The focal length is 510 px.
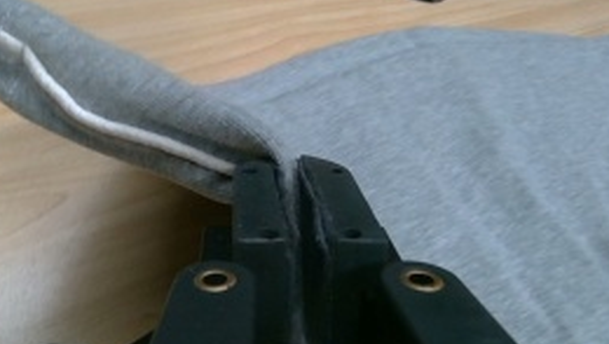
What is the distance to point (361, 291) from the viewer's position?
8.2 cm

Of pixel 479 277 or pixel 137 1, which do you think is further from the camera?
pixel 137 1

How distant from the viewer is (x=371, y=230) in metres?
0.08

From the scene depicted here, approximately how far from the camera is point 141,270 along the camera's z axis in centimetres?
19.6

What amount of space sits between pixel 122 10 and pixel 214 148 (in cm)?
18.3

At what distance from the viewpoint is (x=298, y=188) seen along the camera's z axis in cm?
11.0

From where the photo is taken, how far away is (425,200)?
0.25 metres

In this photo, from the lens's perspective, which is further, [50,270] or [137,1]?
[137,1]

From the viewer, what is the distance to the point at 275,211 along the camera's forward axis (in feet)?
0.29

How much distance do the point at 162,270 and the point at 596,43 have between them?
0.34m

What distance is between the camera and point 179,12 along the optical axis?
27.9 cm

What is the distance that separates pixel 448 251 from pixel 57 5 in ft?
0.75

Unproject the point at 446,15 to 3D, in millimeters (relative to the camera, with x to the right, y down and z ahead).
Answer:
(95, -107, 361)

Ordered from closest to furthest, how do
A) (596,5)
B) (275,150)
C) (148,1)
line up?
(275,150) → (148,1) → (596,5)

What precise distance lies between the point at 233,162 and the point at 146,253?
100mm

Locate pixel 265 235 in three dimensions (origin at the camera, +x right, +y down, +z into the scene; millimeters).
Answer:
(-6, 10, 82)

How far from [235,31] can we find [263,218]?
22.1 centimetres

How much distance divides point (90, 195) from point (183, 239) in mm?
44

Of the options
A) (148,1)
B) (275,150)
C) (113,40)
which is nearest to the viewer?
(275,150)

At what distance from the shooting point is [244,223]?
0.272ft

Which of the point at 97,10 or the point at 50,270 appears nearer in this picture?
the point at 50,270

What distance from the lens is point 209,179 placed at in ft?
0.41

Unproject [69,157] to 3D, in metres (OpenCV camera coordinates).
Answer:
(-0.102, -0.006, 0.210)
